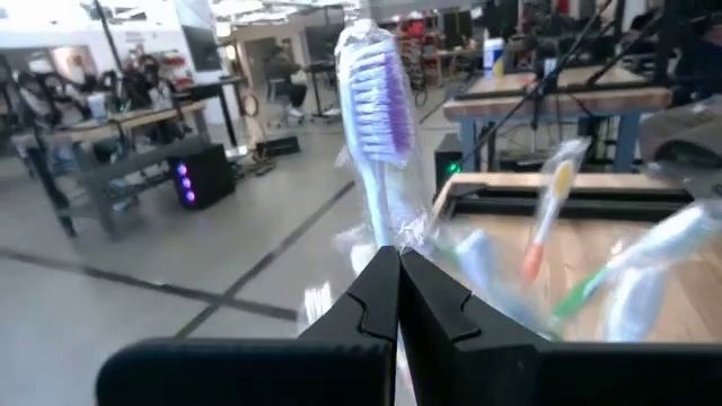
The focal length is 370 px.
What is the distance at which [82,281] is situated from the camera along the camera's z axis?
2.28 meters

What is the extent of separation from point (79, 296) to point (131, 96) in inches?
68.71

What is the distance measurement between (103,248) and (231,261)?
3.948 ft

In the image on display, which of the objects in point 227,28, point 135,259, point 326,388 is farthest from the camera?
point 227,28

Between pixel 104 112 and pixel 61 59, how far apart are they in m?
0.86

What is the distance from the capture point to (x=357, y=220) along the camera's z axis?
2.58 meters

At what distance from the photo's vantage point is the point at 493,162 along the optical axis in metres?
2.48

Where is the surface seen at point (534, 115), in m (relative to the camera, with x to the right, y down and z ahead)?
(0.646, -0.342, 1.373)

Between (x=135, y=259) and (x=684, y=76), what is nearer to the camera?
(x=684, y=76)

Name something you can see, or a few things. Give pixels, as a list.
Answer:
- purple-bristled toothbrush (378,124)

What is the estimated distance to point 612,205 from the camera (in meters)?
0.49

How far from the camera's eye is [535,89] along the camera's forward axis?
1363 mm

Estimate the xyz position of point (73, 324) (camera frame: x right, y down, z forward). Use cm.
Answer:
(-150.9, 61.7, 188.3)

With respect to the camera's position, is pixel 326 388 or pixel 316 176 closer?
pixel 326 388

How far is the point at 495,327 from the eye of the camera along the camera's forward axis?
0.06 meters

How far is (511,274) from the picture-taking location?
1.337 feet

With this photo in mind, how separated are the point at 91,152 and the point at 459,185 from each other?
2997 mm

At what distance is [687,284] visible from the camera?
35.4 centimetres
